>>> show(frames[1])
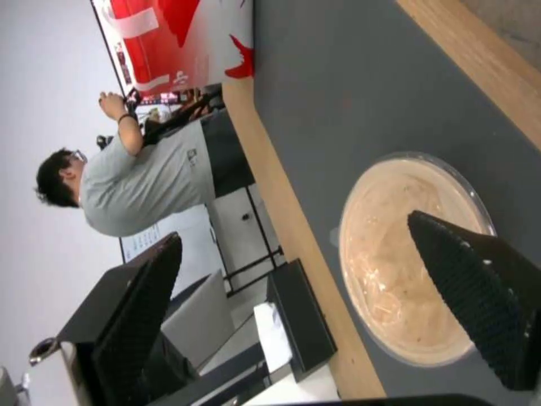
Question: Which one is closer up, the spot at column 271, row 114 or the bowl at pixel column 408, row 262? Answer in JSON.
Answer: {"estimate": "bowl at pixel column 408, row 262"}

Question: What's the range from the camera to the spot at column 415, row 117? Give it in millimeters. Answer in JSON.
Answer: {"estimate_mm": 296}

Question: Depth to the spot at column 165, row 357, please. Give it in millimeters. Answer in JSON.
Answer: {"estimate_mm": 771}

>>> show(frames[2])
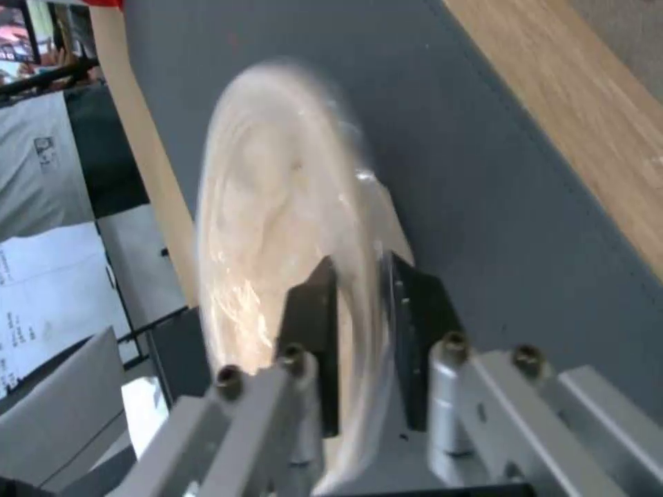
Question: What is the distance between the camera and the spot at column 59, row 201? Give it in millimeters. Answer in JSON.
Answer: {"estimate_mm": 1080}

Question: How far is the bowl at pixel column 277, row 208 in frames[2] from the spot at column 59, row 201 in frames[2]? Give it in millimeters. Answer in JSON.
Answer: {"estimate_mm": 1244}

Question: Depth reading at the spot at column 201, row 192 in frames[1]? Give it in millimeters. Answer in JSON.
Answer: {"estimate_mm": 1440}

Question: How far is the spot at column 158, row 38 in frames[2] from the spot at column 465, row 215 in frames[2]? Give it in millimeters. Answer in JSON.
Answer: {"estimate_mm": 446}

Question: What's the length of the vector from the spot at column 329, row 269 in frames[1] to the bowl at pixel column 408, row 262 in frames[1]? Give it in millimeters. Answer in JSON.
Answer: {"estimate_mm": 275}

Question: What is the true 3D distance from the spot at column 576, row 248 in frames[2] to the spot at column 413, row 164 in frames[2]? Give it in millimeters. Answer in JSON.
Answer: {"estimate_mm": 75}

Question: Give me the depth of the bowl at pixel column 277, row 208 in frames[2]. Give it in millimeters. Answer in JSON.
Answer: {"estimate_mm": 180}

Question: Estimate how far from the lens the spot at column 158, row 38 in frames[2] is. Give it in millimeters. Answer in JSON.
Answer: {"estimate_mm": 432}

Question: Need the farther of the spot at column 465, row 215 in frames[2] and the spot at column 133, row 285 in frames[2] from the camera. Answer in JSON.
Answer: {"estimate": "spot at column 133, row 285 in frames[2]"}

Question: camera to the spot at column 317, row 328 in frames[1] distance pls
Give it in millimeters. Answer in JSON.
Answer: {"estimate_mm": 666}

